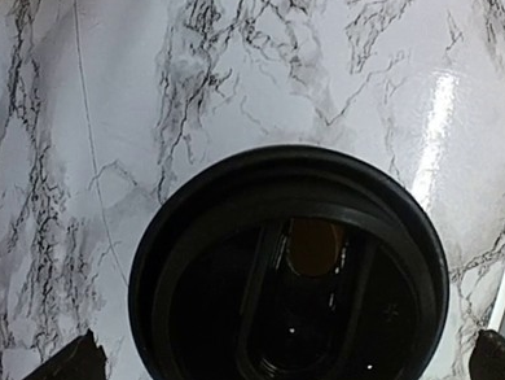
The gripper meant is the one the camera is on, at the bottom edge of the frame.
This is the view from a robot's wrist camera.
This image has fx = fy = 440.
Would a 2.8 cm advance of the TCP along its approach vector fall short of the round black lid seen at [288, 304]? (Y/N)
N

